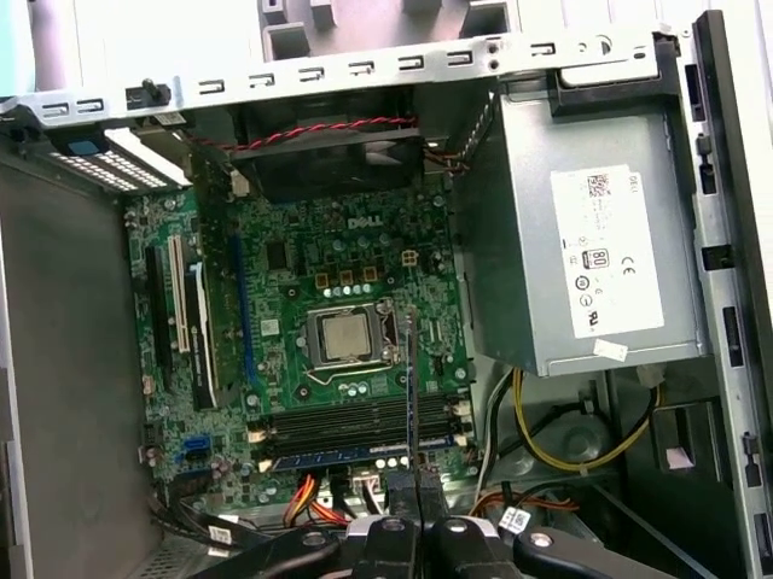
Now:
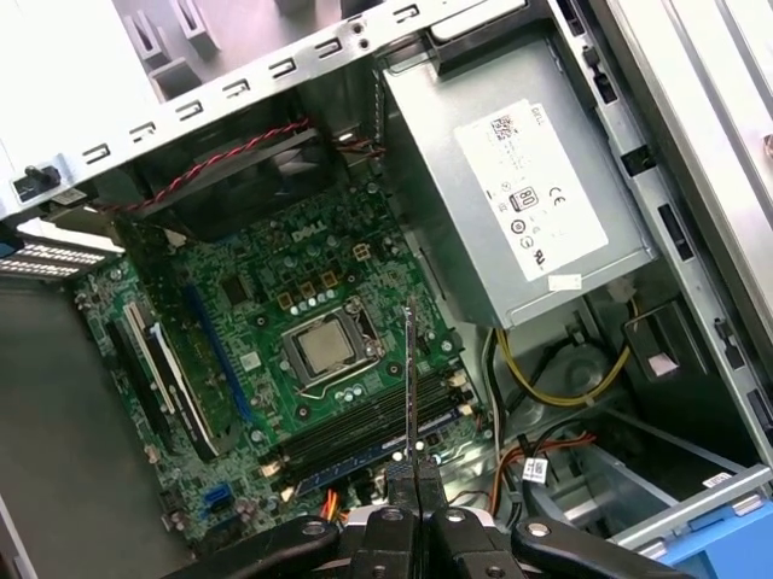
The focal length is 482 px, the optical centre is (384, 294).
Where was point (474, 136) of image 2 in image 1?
[567, 184]
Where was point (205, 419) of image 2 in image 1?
[216, 368]
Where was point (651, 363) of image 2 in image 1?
[667, 454]
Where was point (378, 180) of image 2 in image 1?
[446, 195]
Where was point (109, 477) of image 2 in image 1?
[104, 393]
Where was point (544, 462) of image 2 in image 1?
[526, 515]
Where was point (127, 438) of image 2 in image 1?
[130, 363]
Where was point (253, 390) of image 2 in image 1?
[262, 355]
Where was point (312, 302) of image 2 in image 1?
[346, 290]
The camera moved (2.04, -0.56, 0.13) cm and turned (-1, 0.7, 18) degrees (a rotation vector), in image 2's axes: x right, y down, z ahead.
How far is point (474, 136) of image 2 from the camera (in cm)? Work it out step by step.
Same point in image 1: (567, 184)
Lens distortion: small
Corrected for the turn = (567, 184) rotated by (1, -0.7, -18) degrees = (517, 125)
Shift in x = 517 − 474 = 43 px
Pixels from centre = 517 − 384 = 133 px
Depth = (focal length × move right − pixels from centre × move ahead) ÷ shift = (482 × 2.04 − 133 × 0.13) ÷ 43 = (983.28 − 17.29) ÷ 43 = 965.99 ÷ 43 = 22.5 cm
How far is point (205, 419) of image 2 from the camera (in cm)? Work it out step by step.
Same point in image 1: (216, 368)
Lens distortion: small
Corrected for the turn = (216, 368) rotated by (1, -0.7, -18) degrees = (240, 409)
Shift in x = 240 − 205 = 35 px
Pixels from centre = 240 − 384 = -144 px
Depth = (focal length × move right − pixels from centre × move ahead) ÷ shift = (482 × 2.04 − (-144) × 0.13) ÷ 35 = (983.28 − (-18.72)) ÷ 35 = 1002 ÷ 35 = 28.6 cm
